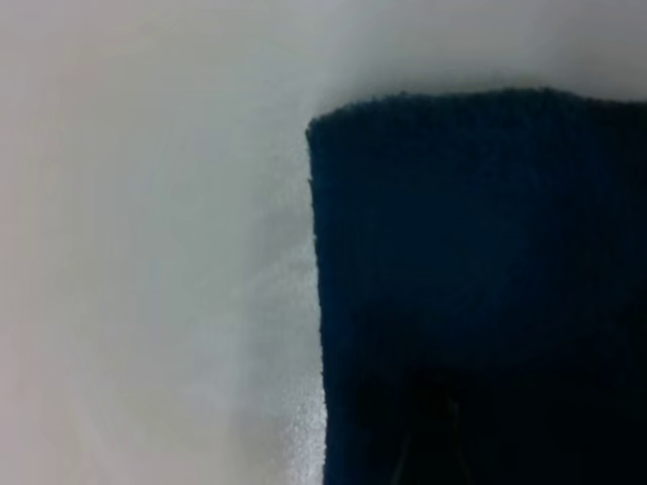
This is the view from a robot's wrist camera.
- point (302, 184) z distance from camera: 129 mm
- 3D dist the blue rag seen at (474, 273) to point (153, 308): 69 mm
- viewer distance to point (207, 115): 127 mm
- the blue rag seen at (474, 273) z-depth: 126 mm
- camera-to-point (153, 308) distance: 135 mm
- point (412, 353) distance from lens: 129 mm
